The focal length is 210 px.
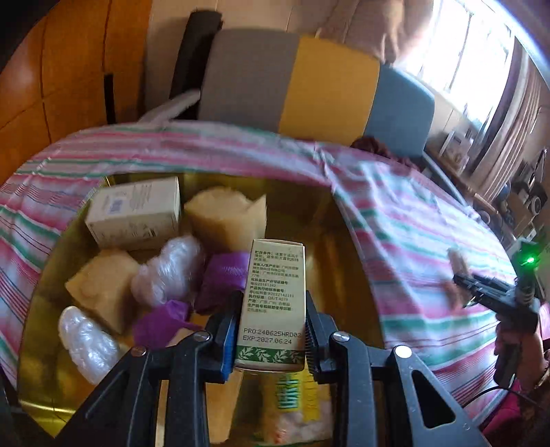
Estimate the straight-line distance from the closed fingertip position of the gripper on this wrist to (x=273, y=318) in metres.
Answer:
0.04

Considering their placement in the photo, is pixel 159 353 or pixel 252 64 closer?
pixel 159 353

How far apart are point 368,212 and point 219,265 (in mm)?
246

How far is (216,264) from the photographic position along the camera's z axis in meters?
0.16

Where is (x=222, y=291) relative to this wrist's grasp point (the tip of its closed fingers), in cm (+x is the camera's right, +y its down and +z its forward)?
(-3.4, 0.2, 1.6)

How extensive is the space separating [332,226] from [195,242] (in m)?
0.15

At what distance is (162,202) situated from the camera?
173 millimetres

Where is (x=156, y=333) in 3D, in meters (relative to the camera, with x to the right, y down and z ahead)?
(-0.074, 0.061, 0.114)

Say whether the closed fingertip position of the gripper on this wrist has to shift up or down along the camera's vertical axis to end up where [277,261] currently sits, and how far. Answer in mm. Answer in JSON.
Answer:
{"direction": "up", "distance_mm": 24}

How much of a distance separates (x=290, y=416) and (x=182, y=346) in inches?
3.58

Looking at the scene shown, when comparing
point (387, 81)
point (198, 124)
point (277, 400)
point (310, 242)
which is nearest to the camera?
point (277, 400)

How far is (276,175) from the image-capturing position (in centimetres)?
31.0

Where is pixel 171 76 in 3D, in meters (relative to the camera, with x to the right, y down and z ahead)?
(-0.570, -0.936, 0.843)

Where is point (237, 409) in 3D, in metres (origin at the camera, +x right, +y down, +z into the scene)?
(-0.024, 0.127, 0.120)

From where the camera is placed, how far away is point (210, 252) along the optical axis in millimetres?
183

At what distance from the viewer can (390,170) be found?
1.484 feet

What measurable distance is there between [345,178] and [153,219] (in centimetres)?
31.9

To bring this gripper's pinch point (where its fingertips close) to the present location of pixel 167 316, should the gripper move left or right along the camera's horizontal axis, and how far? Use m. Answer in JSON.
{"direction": "left", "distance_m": 0.067}

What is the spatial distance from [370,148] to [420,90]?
60.5 cm

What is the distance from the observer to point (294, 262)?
11.1 cm

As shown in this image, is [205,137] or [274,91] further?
[274,91]

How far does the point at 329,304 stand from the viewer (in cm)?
19.2

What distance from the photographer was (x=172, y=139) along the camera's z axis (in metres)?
0.35

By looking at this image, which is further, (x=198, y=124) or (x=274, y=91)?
(x=274, y=91)

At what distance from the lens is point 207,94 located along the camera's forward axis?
2.433ft

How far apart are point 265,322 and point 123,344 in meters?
0.14

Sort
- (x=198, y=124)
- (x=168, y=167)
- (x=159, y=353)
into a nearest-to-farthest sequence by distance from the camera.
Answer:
(x=159, y=353), (x=168, y=167), (x=198, y=124)
